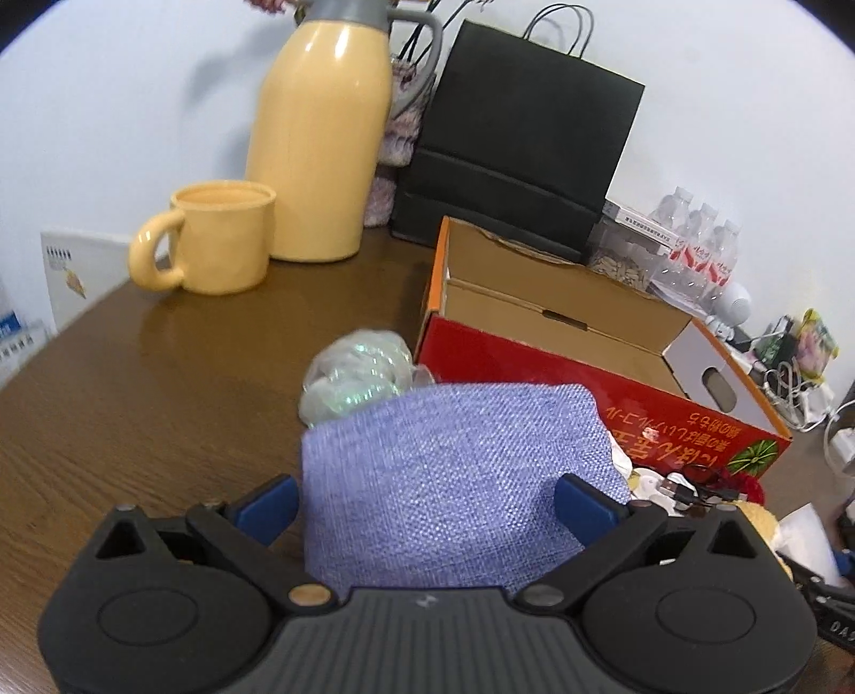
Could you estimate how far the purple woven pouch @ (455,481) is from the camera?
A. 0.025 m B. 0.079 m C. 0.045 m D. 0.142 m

D

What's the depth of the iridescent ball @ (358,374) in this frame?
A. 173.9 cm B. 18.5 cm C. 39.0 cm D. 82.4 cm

B

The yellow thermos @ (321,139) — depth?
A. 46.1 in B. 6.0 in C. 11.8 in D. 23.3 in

C

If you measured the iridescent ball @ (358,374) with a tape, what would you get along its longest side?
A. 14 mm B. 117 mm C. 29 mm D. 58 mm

D

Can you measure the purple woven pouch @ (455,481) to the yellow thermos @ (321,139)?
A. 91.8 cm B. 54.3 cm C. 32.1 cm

C

